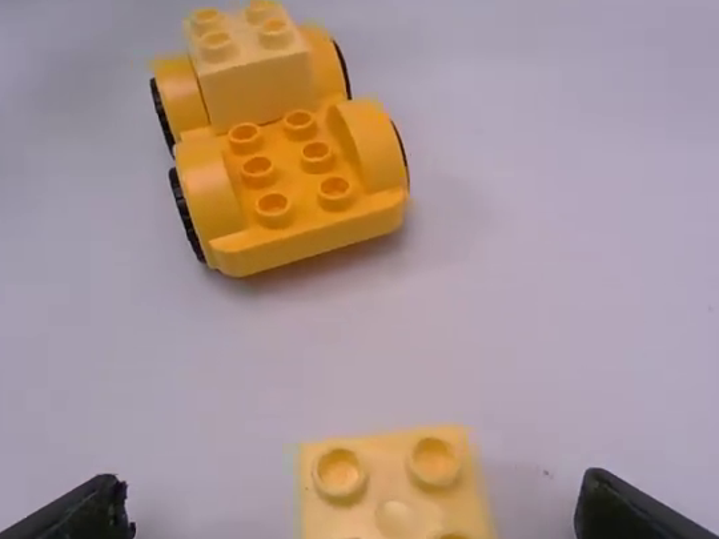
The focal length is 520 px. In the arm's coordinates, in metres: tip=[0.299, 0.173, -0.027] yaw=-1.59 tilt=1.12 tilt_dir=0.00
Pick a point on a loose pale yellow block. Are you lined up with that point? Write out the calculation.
Loose pale yellow block: pixel (396, 519)
Spot straight below the gripper: (351, 502)
Error right in the image ~ 0.008 m
Error up in the image ~ -0.004 m
Image right, in the arm's axes = (cos(yaw), sin(yaw)) = (cos(-1.59), sin(-1.59)) = (-0.019, -1.000)
Image up, in the arm's axes = (-sin(yaw), cos(yaw)) = (1.000, -0.019)
Move = error right * image right + error up * image up = 0.008 * (-0.019, -1.000) + (-0.004) * (1.000, -0.019) = (-0.004, -0.008) m
Goal = tip + move = (0.299, 0.173) + (-0.004, -0.008) = (0.295, 0.165) m
Length of the move = sqrt((-0.004)**2 + (-0.008)**2) = 0.009 m
Lined up (within 0.02 m)? 0.009 < 0.02, so yes
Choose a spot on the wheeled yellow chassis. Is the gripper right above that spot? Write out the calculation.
Wheeled yellow chassis: pixel (294, 169)
Spot straight below the gripper: (351, 502)
Error right in the image ~ -0.014 m
Error up in the image ~ 0.088 m
Image right, in the arm's axes = (cos(yaw), sin(yaw)) = (cos(-1.59), sin(-1.59)) = (-0.019, -1.000)
Image up, in the arm's axes = (-sin(yaw), cos(yaw)) = (1.000, -0.019)
Move = error right * image right + error up * image up = -0.014 * (-0.019, -1.000) + 0.088 * (1.000, -0.019) = (0.088, 0.012) m
Goal = tip + move = (0.299, 0.173) + (0.088, 0.012) = (0.387, 0.185) m
Length of the move = sqrt(0.088**2 + 0.012**2) = 0.089 m
Lined up (within 0.02 m)? 0.089 >= 0.02, so no
